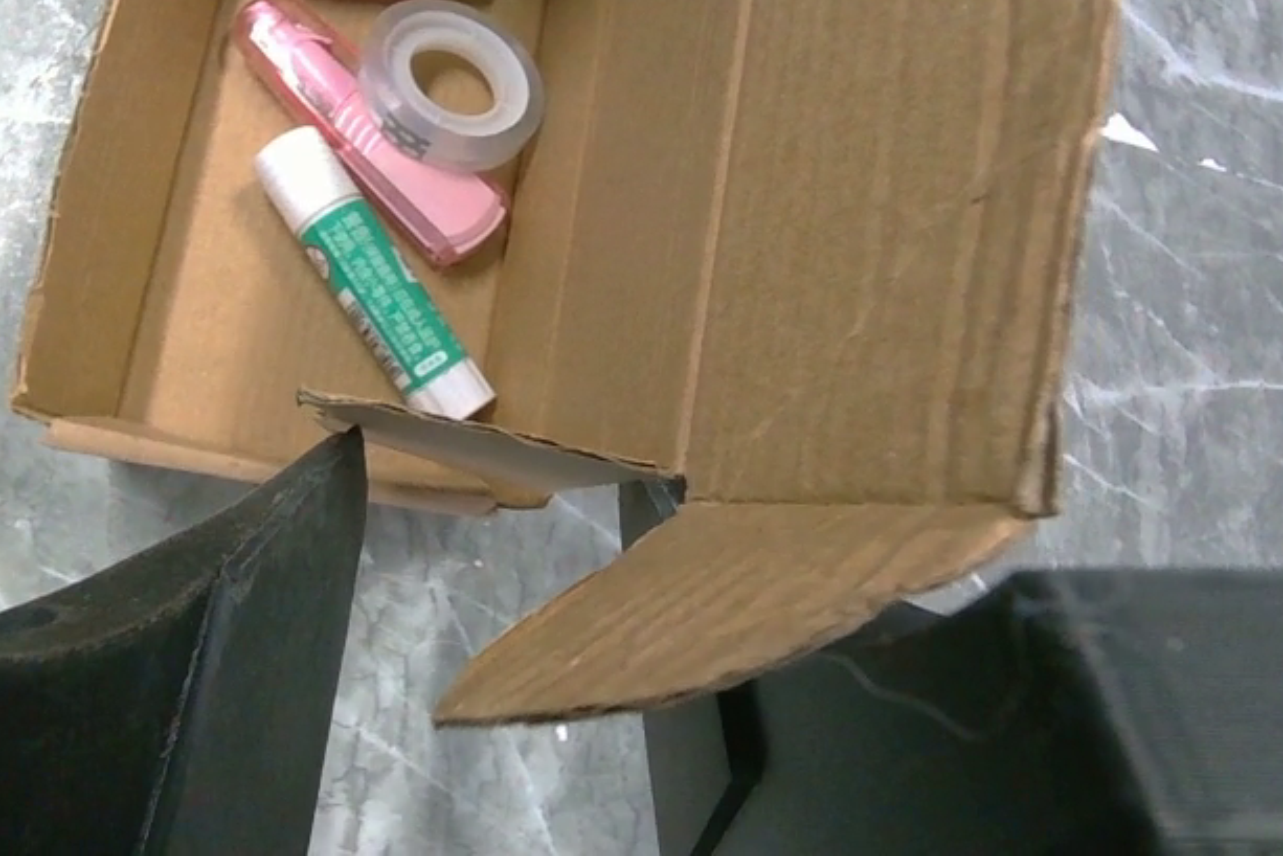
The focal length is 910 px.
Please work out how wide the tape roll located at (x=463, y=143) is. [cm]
Just about 4.8 centimetres.

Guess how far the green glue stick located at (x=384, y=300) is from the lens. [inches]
The depth is 8.6 inches.

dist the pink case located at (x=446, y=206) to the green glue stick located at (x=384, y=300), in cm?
About 3.1 centimetres apart.

